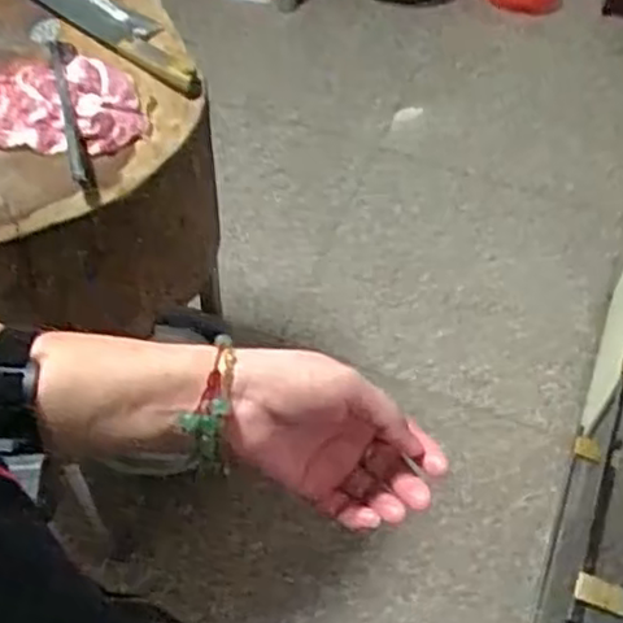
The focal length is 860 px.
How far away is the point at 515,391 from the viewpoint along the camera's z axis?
5.408 ft

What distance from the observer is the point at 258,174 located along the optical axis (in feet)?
6.717

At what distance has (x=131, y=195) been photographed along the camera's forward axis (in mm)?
866

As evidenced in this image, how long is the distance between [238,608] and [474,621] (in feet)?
1.272

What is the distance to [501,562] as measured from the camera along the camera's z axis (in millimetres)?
1469

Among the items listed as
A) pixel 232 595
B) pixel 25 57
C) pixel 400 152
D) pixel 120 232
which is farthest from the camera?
pixel 400 152

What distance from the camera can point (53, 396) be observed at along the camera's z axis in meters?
0.475

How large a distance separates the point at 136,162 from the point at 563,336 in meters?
1.090

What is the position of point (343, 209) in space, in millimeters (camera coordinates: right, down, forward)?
(71, -228, 1910)

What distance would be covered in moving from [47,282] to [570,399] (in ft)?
3.598

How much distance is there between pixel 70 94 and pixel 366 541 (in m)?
0.903

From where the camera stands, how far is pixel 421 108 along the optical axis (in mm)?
2072

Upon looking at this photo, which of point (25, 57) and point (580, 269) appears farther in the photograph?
point (580, 269)

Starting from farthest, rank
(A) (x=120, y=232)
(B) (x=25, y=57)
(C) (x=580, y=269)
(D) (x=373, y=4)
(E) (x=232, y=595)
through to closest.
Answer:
(D) (x=373, y=4), (C) (x=580, y=269), (E) (x=232, y=595), (B) (x=25, y=57), (A) (x=120, y=232)

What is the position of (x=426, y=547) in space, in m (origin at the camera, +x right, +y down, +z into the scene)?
(0.197, 0.403, 1.478)

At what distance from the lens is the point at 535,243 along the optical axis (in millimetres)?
1848

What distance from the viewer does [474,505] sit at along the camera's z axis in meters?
1.536

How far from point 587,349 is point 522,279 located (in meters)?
0.202

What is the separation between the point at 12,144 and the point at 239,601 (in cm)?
87.3

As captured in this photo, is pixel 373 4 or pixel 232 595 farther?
pixel 373 4

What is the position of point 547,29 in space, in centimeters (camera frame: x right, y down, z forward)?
(61.7, -73.9, 222.6)

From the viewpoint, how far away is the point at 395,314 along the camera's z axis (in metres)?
1.766

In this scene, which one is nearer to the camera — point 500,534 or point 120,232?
point 120,232
